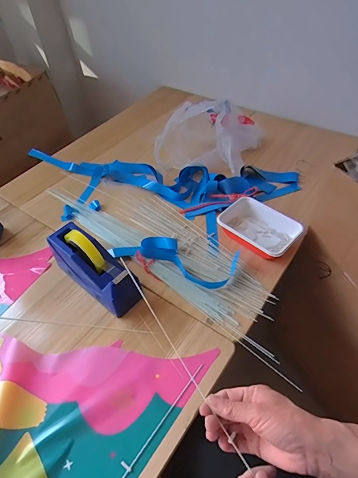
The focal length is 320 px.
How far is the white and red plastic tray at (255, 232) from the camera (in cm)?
72.6
